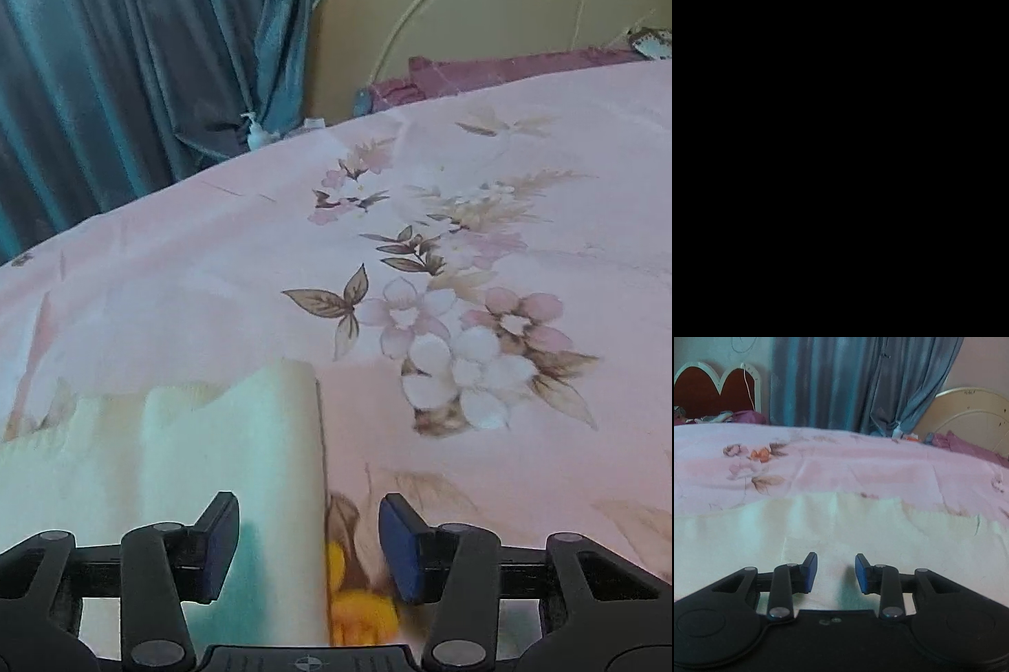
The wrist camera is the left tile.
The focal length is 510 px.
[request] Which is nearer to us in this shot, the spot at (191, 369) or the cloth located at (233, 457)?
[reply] The cloth located at (233, 457) is nearer.
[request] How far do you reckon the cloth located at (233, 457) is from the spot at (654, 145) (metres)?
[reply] Roughly 0.390m.
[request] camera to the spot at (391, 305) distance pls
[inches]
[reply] I'd estimate 10.4in.
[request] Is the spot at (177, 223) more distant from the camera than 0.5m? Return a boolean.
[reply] false
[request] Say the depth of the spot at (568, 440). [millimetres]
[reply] It's 184mm away.
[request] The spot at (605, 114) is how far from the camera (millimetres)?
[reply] I'd estimate 393mm.
